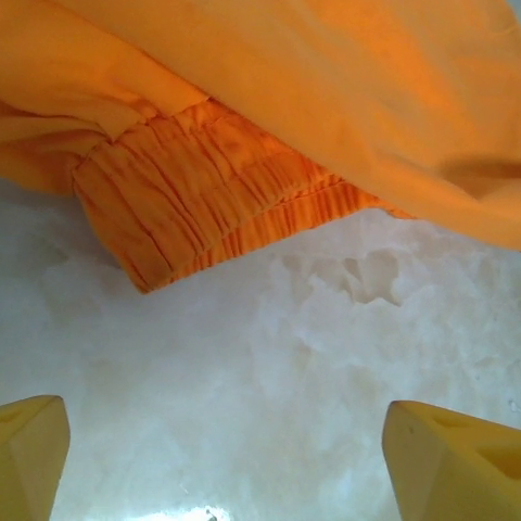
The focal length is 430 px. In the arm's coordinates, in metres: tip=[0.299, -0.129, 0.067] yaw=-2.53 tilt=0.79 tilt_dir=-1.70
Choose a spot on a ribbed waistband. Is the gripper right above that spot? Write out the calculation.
Ribbed waistband: pixel (210, 195)
Where the gripper would land: (131, 382)
Gap right in the image ≈ 0.014 m
Gap up in the image ≈ 0.058 m
Image right, in the arm's axes = (cos(yaw), sin(yaw)) = (cos(-2.53), sin(-2.53)) = (-0.819, -0.574)
Image up, in the arm's axes = (-sin(yaw), cos(yaw)) = (0.574, -0.819)
Move = gap right × image right + gap up × image up = 0.014 × (-0.819, -0.574) + 0.058 × (0.574, -0.819) = (0.022, -0.056) m
New position = tip + move = (0.299, -0.129) + (0.022, -0.056) = (0.321, -0.185) m
Distance to move = √(0.022² + (-0.056)²) = 0.060 m
Lined up (within 0.02 m)? 0.060 ≥ 0.02, so no
